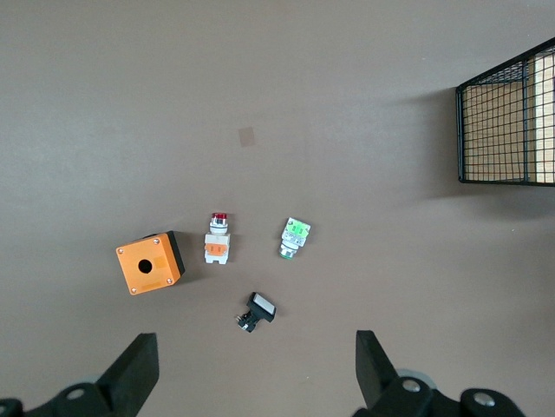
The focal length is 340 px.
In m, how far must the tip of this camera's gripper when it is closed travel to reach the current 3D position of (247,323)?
0.425

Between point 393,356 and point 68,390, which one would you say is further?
point 393,356

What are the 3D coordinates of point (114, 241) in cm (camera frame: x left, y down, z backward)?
(28.2, 4.9, -56.8)

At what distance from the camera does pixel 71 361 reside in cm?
59.1

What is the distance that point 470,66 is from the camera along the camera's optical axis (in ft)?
1.766

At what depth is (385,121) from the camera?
1.796 feet

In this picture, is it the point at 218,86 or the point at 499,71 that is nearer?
the point at 499,71

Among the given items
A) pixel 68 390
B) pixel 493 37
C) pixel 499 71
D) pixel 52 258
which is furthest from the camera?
pixel 52 258

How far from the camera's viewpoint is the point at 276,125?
21.55 inches

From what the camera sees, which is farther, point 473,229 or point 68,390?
point 473,229

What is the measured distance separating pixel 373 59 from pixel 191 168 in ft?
1.125

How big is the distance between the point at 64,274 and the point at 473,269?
704mm

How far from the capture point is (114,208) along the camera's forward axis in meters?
0.562

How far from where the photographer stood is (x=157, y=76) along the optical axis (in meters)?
0.537

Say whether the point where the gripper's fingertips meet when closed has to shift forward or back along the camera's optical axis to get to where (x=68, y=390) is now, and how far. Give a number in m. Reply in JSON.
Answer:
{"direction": "back", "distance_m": 0.061}

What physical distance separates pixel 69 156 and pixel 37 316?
28.5 centimetres

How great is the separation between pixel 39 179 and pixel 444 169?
2.213ft

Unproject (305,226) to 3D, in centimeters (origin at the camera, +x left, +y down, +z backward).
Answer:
(-4.1, 2.2, -54.0)

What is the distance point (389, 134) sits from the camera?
550mm

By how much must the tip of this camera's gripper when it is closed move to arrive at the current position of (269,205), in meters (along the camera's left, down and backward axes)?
(0.008, -0.074, -0.398)

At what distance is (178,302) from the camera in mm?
580

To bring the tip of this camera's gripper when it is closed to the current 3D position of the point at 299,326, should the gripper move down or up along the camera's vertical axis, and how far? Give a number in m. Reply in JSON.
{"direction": "down", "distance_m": 0.136}

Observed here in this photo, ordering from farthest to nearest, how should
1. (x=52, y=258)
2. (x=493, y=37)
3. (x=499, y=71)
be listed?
(x=52, y=258)
(x=493, y=37)
(x=499, y=71)

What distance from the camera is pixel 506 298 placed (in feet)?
1.910

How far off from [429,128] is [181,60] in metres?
0.417

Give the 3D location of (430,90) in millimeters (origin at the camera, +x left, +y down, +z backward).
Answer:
(-244, -197, -542)

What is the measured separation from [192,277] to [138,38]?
39.8 centimetres
